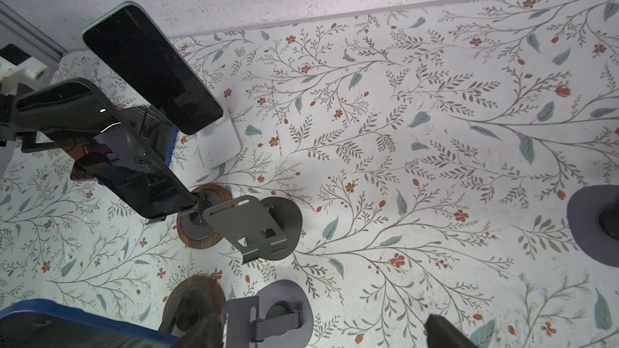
Prompt: Bucketing x into two bins where bin 0 is the left half, which does the phone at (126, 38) fall in, column 0 or column 1?
Response: column 0

Prompt: If the photo were mistakenly rotated 180 degrees and then flipped top-to-bottom, which side of centre would the phone be on, right or left?
Response: right

